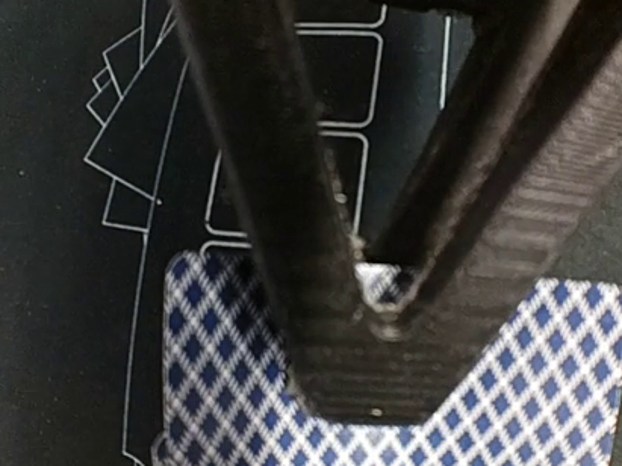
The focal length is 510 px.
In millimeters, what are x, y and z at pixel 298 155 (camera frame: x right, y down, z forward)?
(-1, -7, 45)

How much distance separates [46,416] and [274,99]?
15.9 cm

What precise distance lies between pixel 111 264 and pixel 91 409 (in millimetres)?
47

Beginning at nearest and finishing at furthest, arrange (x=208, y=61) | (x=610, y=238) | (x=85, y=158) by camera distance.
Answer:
(x=208, y=61)
(x=610, y=238)
(x=85, y=158)

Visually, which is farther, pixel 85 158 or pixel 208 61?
pixel 85 158

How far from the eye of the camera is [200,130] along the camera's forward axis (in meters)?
0.16

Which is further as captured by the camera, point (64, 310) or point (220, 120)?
point (64, 310)

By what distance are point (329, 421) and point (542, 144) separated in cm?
3.8

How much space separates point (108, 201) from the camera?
16.1 cm

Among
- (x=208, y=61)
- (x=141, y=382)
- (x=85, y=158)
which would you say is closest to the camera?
(x=208, y=61)

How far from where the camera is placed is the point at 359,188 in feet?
0.47

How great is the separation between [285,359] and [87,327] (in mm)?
119

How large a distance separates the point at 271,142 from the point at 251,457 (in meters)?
0.04

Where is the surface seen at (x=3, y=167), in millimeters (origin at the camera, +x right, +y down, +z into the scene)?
(-122, -26, 177)

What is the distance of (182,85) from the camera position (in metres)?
0.16

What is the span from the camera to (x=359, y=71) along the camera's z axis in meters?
0.15

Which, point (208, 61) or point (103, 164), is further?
point (103, 164)

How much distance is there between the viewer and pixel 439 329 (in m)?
0.05

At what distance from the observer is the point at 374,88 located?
0.15 metres

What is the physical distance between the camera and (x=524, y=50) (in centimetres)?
5.6

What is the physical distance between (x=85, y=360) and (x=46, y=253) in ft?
0.13

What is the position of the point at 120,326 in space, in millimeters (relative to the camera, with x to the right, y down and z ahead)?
(-60, 28, 151)

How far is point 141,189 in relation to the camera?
0.521ft
